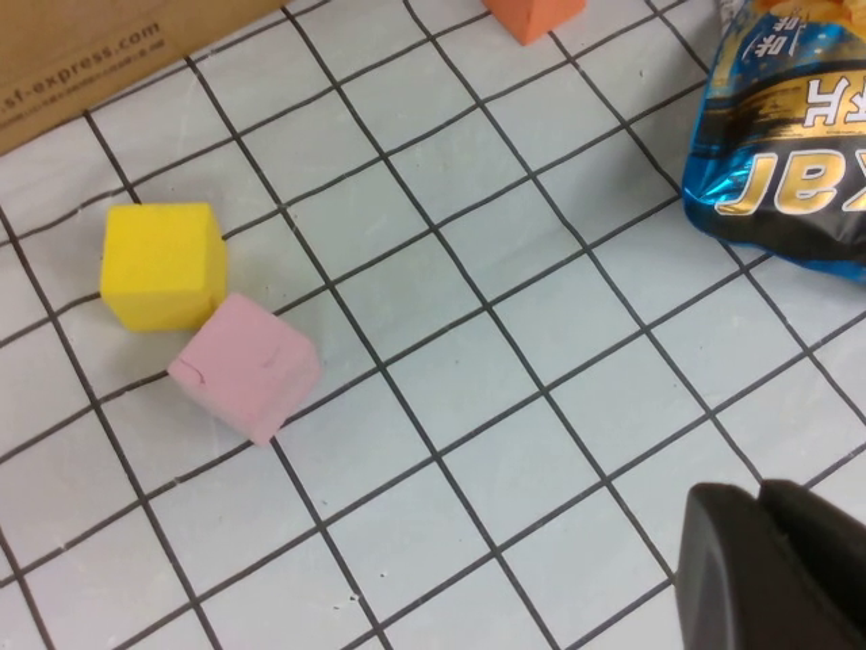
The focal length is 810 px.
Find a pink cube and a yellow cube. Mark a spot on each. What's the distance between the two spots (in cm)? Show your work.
Pink cube: at (251, 369), depth ≈ 27.2 cm
Yellow cube: at (164, 280), depth ≈ 28.2 cm
Offset in the image plane ≈ 4.3 cm
Depth offset = 28.2 − 27.2 = 1.0 cm
Straight-line distance = √(offset in the image plane² + depth offset²) = √(4.3² + 1.0²) = 4.4 cm
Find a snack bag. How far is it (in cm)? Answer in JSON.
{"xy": [774, 182], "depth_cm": 29.7}
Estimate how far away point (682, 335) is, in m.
0.318
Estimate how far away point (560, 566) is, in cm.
28.7
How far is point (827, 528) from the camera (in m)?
0.095
